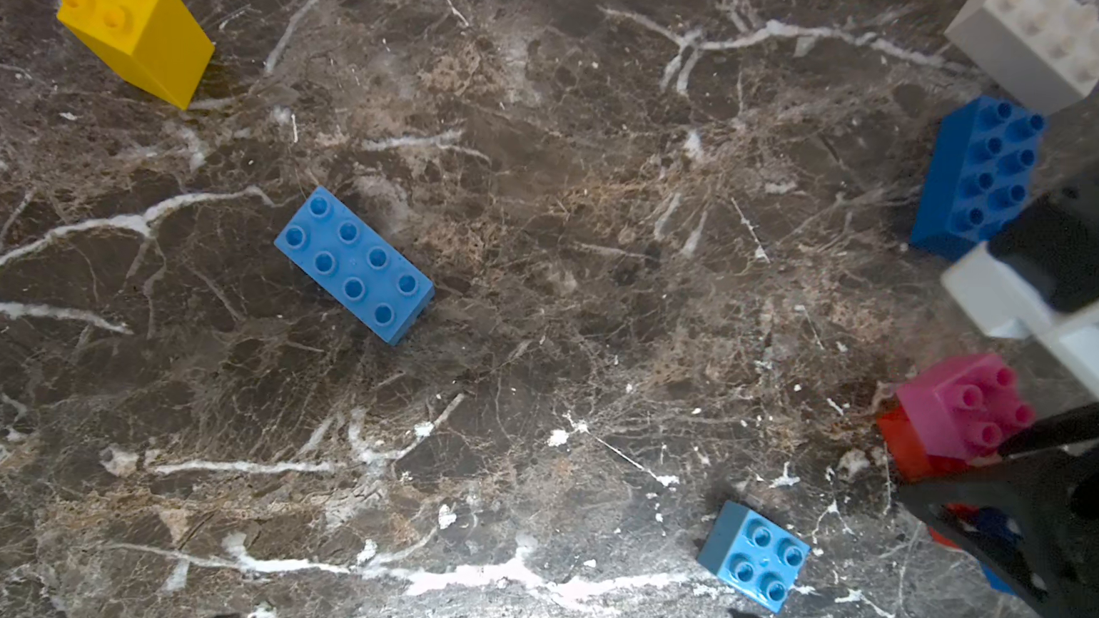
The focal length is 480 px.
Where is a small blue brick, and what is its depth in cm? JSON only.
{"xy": [333, 245], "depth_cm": 20.5}
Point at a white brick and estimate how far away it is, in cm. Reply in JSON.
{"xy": [1032, 38], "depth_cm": 22.2}
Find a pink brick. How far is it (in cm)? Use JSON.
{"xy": [966, 409], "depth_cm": 19.3}
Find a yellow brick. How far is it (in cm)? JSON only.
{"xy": [124, 11], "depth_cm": 18.3}
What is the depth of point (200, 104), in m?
0.22
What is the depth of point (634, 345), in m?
0.23
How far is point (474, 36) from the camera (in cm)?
23.0
